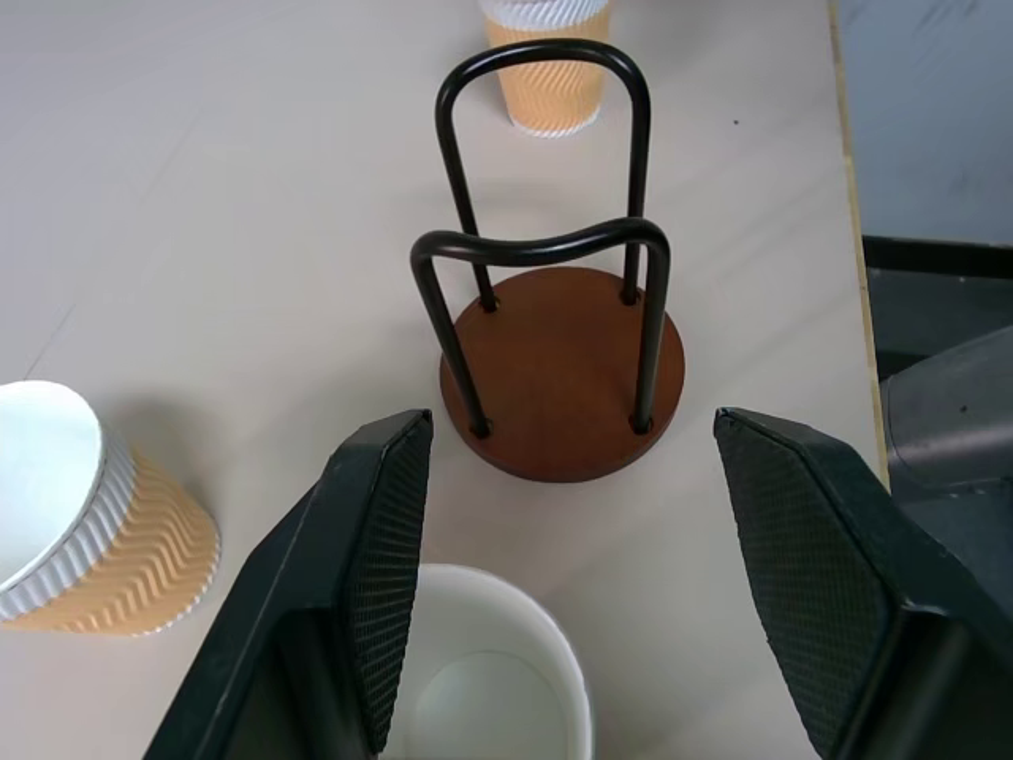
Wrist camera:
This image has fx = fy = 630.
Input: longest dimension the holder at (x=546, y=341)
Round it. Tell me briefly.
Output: close to 15 centimeters
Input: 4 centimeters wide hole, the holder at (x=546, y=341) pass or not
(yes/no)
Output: No
